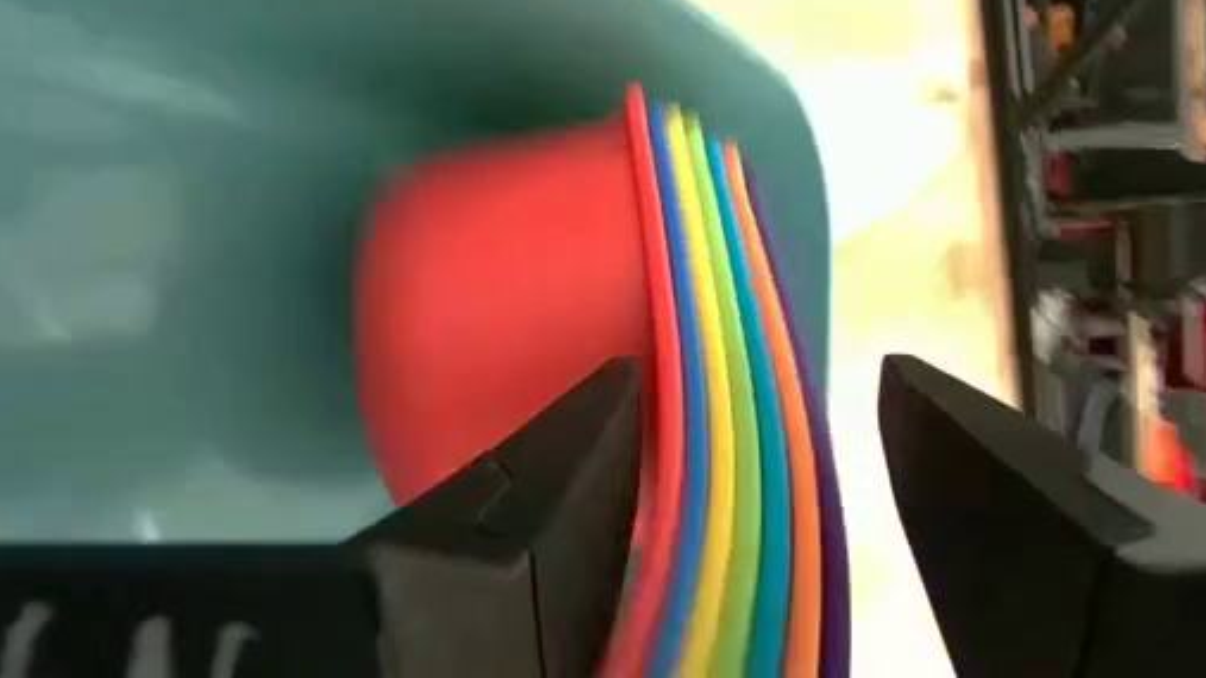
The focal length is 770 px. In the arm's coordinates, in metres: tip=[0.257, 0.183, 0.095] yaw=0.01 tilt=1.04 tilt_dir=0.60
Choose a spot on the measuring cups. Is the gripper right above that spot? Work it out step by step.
Measuring cups: at (705, 419)
Where the gripper would land: (750, 384)
Offset right in the picture ≈ -0.007 m
Offset up in the picture ≈ -0.005 m
Picture right, in the arm's axes = (cos(yaw), sin(yaw)) = (cos(0.01), sin(0.01)) = (1.000, 0.010)
Picture up, in the arm's axes = (-sin(yaw), cos(yaw)) = (-0.010, 1.000)
Move = offset right × picture right + offset up × picture up = -0.007 × (1.000, 0.010) + (-0.005) × (-0.010, 1.000) = (-0.007, -0.005) m
Goal = tip + move = (0.257, 0.183) + (-0.007, -0.005) = (0.250, 0.178) m
Length of the move = √((-0.007)² + (-0.005)²) = 0.009 m
Lined up (within 0.02 m)? 0.009 < 0.02, so yes
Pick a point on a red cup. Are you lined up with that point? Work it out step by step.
Red cup: at (493, 324)
Where the gripper would land: (750, 384)
Offset right in the picture ≈ -0.010 m
Offset up in the picture ≈ 0.009 m
Picture right, in the arm's axes = (cos(yaw), sin(yaw)) = (cos(0.01), sin(0.01)) = (1.000, 0.010)
Picture up, in the arm's axes = (-sin(yaw), cos(yaw)) = (-0.010, 1.000)
Move = offset right × picture right + offset up × picture up = -0.010 × (1.000, 0.010) + 0.009 × (-0.010, 1.000) = (-0.010, 0.009) m
Goal = tip + move = (0.257, 0.183) + (-0.010, 0.009) = (0.247, 0.192) m
Length of the move = √((-0.010)² + 0.009²) = 0.013 m
Lined up (within 0.02 m)? 0.013 < 0.02, so yes
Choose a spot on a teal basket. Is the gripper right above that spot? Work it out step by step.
Teal basket: at (208, 86)
Where the gripper would land: (750, 384)
Offset right in the picture ≈ -0.033 m
Offset up in the picture ≈ 0.054 m
Picture right, in the arm's axes = (cos(yaw), sin(yaw)) = (cos(0.01), sin(0.01)) = (1.000, 0.010)
Picture up, in the arm's axes = (-sin(yaw), cos(yaw)) = (-0.010, 1.000)
Move = offset right × picture right + offset up × picture up = -0.033 × (1.000, 0.010) + 0.054 × (-0.010, 1.000) = (-0.034, 0.054) m
Goal = tip + move = (0.257, 0.183) + (-0.034, 0.054) = (0.223, 0.237) m
Length of the move = √((-0.034)² + 0.054²) = 0.064 m
Lined up (within 0.02 m)? 0.064 ≥ 0.02, so no
